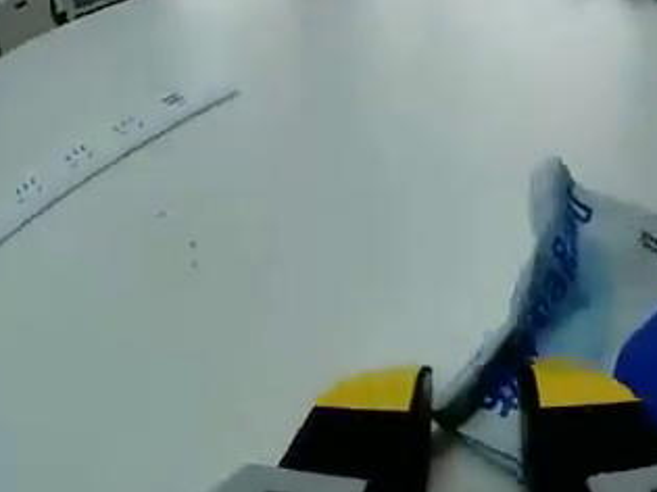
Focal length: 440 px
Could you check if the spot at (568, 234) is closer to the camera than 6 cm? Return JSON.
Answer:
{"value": false}
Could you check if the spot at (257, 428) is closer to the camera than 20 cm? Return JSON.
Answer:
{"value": true}
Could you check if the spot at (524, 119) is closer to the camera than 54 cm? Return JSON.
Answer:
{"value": true}
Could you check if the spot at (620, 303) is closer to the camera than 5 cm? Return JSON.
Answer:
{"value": false}
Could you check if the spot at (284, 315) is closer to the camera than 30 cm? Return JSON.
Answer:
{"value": true}
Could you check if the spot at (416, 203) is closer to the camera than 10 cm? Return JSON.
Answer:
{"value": false}
